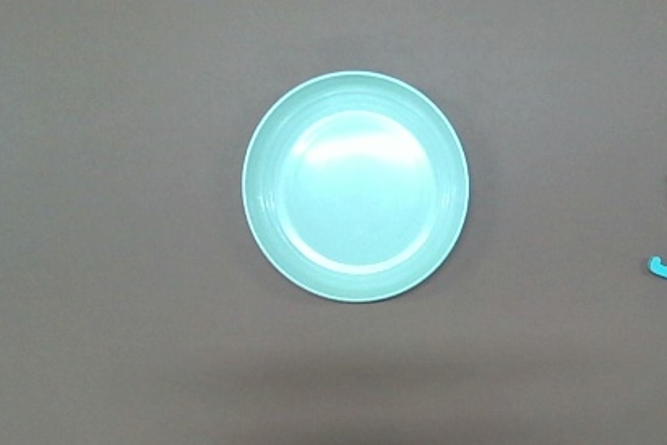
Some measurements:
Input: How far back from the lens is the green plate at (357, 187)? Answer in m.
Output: 0.565
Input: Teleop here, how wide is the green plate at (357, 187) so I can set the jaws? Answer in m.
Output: 0.198
